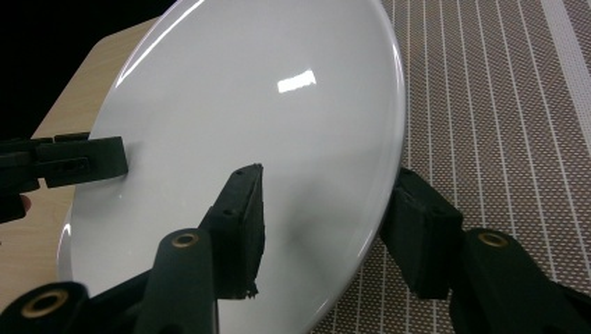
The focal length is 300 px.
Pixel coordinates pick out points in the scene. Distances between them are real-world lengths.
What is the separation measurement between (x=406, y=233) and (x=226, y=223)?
43 mm

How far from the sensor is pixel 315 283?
3.25 inches

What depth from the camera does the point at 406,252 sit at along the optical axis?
75 mm

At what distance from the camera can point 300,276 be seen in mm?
87

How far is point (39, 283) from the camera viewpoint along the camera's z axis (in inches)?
11.54

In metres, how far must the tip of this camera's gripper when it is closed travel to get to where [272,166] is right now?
0.023

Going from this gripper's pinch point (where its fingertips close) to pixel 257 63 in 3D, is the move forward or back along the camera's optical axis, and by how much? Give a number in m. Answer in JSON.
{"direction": "forward", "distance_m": 0.040}

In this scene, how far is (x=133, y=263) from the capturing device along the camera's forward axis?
0.155 meters

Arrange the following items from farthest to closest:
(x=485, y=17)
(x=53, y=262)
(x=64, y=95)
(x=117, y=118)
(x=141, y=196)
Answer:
(x=64, y=95) > (x=53, y=262) > (x=485, y=17) > (x=117, y=118) > (x=141, y=196)

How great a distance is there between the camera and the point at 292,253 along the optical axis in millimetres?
93

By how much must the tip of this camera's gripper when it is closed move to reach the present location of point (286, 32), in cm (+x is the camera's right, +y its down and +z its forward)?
(-1.3, -6.8, 2.6)

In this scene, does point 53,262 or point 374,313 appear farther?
point 53,262

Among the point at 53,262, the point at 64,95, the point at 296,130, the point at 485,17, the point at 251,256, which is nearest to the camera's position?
the point at 251,256

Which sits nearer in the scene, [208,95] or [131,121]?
[208,95]

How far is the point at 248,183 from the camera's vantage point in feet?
0.276

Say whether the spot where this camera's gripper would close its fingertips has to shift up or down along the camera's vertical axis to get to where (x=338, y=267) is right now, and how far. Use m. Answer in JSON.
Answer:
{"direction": "down", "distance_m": 0.021}

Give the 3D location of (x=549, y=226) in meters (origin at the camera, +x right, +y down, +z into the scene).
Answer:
(0.126, 0.029, 0.149)

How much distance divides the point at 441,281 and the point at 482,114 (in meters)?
0.159

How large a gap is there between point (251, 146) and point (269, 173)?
25 millimetres

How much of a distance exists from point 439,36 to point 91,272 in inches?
11.22

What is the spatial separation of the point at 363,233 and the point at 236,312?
0.152 ft

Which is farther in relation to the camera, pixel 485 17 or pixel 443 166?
pixel 485 17

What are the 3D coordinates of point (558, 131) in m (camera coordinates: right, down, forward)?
(0.147, -0.020, 0.168)

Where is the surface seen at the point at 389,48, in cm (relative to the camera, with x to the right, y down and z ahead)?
(2.8, -3.5, 9.0)

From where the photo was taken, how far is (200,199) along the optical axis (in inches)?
6.23

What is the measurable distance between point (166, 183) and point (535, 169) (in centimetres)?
20.5

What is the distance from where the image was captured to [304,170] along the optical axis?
0.351 feet
